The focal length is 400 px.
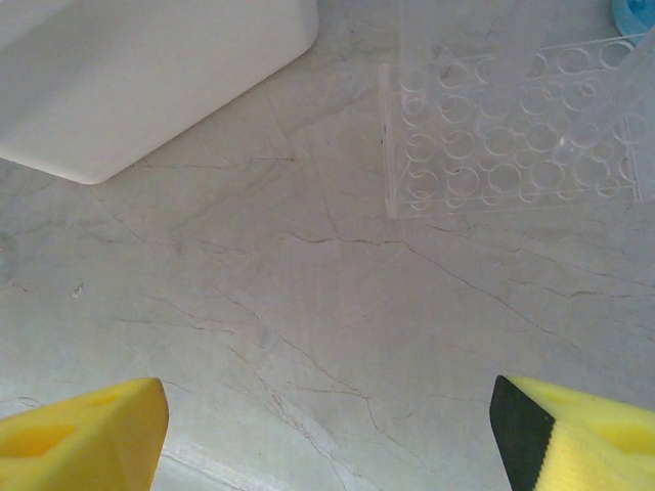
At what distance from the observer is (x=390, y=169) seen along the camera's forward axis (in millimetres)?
233

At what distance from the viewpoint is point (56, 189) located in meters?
0.271

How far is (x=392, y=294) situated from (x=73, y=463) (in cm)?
17.6

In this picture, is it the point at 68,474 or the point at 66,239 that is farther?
the point at 66,239

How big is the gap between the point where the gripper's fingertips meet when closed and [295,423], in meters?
0.138

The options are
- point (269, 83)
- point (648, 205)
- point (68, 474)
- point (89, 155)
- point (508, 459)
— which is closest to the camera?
point (68, 474)

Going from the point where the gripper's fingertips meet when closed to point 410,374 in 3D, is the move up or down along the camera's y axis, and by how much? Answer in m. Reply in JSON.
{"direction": "down", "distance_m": 0.032}

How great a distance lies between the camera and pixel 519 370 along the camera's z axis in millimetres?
202

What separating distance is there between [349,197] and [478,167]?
74mm

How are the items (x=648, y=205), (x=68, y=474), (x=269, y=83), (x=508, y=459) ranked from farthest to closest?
(x=269, y=83), (x=648, y=205), (x=508, y=459), (x=68, y=474)

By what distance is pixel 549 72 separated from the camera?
0.224 meters

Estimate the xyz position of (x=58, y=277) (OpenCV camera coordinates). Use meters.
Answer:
(-0.171, 0.020, 0.258)

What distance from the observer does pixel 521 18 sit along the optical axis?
23.7 cm

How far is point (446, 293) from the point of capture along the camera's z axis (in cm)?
21.5

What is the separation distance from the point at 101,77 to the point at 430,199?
176 mm

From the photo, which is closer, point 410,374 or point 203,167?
point 410,374

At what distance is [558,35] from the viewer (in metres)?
0.231

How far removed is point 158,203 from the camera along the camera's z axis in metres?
0.255

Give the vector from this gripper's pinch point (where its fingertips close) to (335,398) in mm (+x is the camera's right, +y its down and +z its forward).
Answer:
(5, 46, 122)

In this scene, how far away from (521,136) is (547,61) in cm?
4.9

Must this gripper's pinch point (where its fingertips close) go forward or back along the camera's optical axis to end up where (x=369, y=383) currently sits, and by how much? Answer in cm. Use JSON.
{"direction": "forward", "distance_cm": 12.1}

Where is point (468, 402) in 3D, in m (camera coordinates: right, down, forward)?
(0.074, 0.079, 0.203)

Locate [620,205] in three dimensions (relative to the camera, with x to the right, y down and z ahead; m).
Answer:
(0.156, -0.022, 0.208)

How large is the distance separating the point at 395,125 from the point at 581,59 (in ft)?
0.350

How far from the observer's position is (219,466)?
219 millimetres

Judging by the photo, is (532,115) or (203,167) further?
(203,167)

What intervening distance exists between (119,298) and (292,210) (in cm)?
12.1
